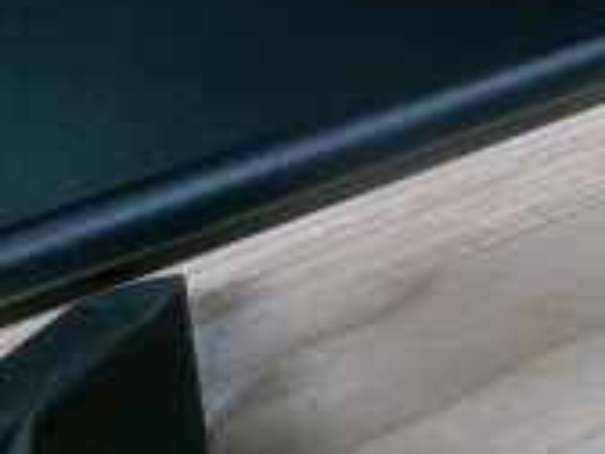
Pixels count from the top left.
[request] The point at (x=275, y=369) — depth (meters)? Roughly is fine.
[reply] Around 0.13 m
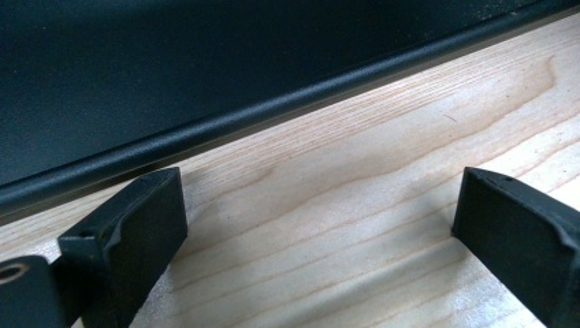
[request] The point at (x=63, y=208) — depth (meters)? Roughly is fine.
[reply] Around 0.12 m
